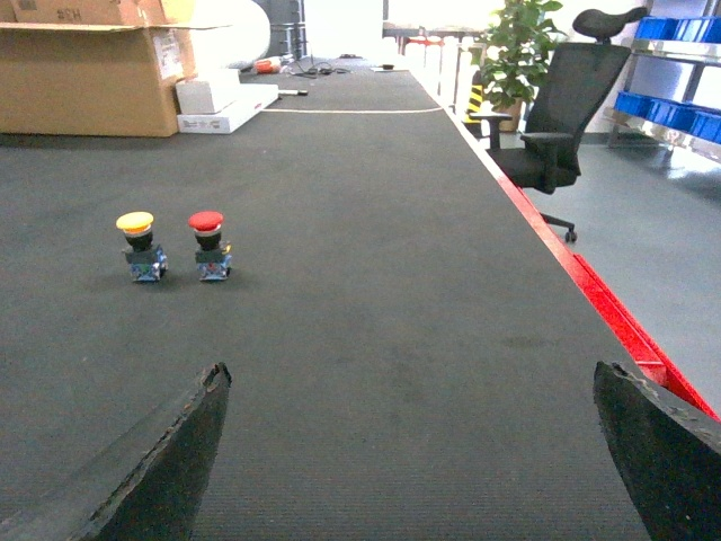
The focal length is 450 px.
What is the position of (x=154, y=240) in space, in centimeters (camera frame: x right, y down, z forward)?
(-30.0, -5.7, 63.9)

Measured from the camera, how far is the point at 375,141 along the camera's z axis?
112.9 centimetres

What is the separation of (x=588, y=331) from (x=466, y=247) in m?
0.22

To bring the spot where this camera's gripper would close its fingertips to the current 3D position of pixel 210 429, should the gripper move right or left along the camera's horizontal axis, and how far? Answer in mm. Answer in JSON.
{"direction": "left", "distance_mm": 40}

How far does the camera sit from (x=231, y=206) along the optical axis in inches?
29.99

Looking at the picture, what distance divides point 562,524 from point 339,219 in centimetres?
52.8

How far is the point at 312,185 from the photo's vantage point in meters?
0.86

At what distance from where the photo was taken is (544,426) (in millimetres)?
363

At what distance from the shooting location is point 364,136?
1162 mm

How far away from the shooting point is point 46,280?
0.55 m

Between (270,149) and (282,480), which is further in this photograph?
(270,149)

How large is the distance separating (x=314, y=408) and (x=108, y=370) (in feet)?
0.65

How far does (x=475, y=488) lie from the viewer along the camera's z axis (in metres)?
0.32

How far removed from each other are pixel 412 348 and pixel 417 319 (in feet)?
0.17

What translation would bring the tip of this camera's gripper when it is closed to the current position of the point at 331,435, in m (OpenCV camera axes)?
(-0.037, 0.098, 0.253)

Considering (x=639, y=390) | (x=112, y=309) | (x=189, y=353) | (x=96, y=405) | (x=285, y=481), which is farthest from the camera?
(x=112, y=309)

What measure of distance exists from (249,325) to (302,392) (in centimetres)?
11.7

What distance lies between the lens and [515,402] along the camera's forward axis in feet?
1.26

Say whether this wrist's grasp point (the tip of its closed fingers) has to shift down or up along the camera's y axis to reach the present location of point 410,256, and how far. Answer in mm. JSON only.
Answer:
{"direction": "up", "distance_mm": 56}

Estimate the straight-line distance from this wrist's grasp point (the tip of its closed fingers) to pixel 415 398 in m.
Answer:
0.30

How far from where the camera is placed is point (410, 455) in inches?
13.36

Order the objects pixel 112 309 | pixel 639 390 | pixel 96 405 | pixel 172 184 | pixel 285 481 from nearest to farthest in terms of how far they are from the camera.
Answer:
pixel 639 390 < pixel 285 481 < pixel 96 405 < pixel 112 309 < pixel 172 184

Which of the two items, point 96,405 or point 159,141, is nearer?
point 96,405

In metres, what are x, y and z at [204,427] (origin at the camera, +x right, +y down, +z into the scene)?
(-0.032, 0.029, 0.088)

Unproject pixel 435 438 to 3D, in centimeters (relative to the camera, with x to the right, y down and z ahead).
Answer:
(5.3, 12.3, 35.2)

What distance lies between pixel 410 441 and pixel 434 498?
0.05m

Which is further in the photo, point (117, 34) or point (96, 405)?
point (117, 34)
